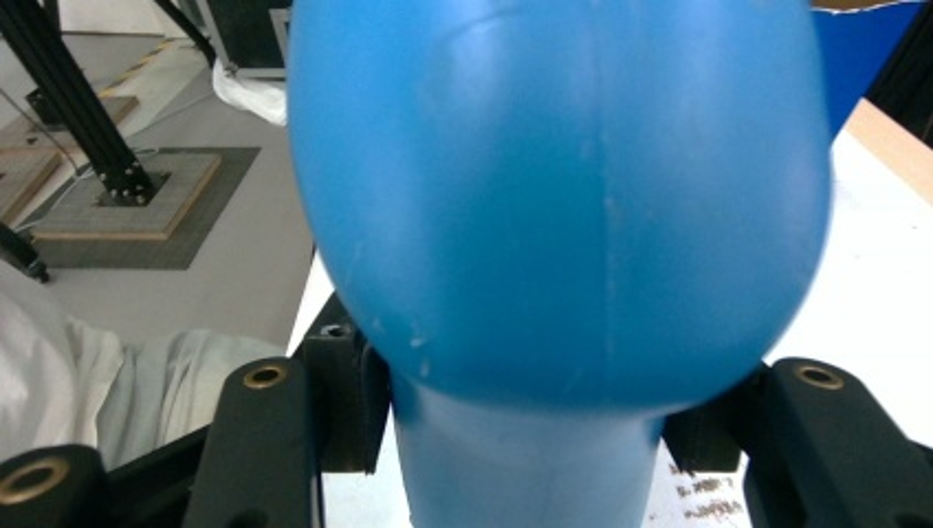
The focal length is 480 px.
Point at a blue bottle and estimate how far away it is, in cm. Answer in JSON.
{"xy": [562, 150], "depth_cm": 4.2}
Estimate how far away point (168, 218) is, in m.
1.414
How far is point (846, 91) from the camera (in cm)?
31.7
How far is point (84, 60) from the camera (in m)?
2.341
